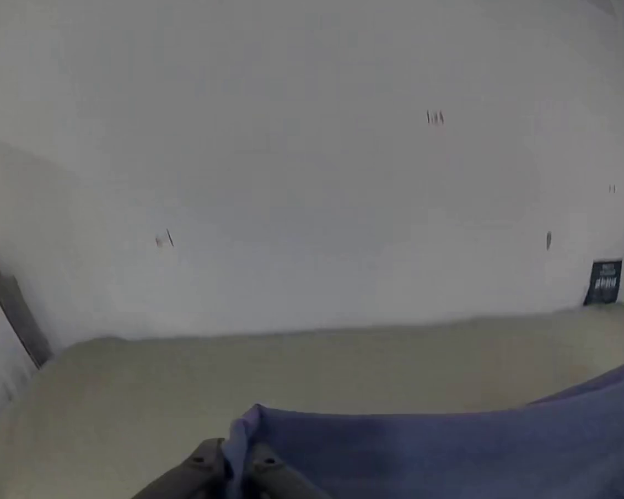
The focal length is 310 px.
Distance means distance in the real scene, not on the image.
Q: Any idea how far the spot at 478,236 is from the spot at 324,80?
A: 47.3 centimeters.
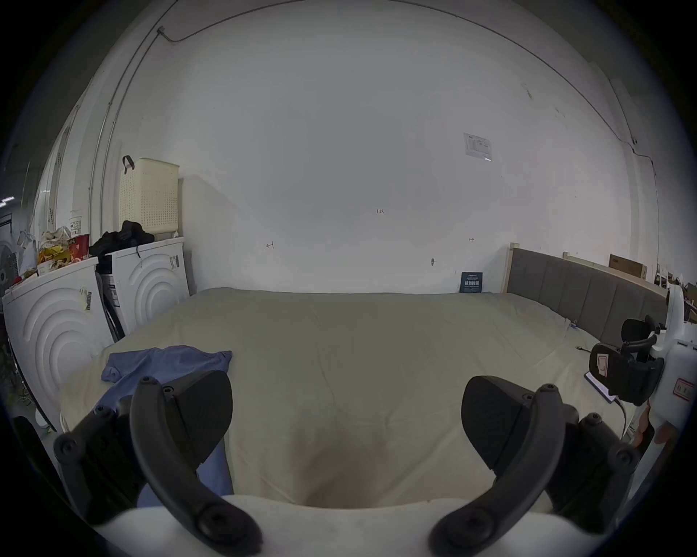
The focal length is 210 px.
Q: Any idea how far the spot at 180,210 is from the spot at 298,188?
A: 89.6 centimeters.
